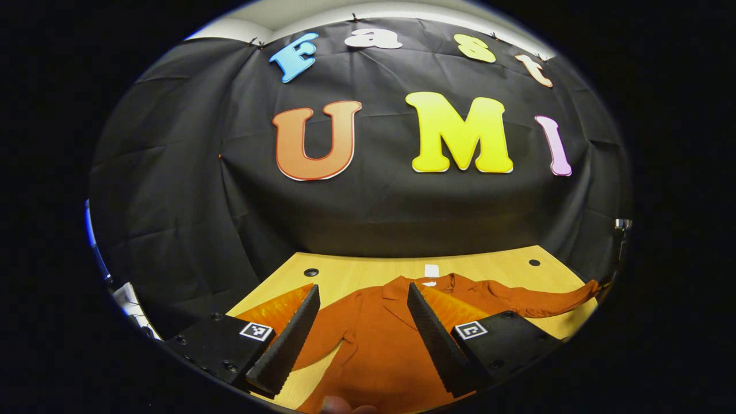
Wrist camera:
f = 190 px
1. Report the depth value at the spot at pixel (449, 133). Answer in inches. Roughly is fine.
18in.
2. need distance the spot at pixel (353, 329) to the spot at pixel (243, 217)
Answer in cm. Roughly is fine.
65cm.
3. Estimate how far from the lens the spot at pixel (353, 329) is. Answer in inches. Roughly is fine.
13in.
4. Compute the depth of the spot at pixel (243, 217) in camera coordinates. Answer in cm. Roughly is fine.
65cm.
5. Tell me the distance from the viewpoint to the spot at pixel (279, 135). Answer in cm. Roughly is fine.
56cm.
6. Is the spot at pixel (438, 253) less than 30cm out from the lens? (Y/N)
N.
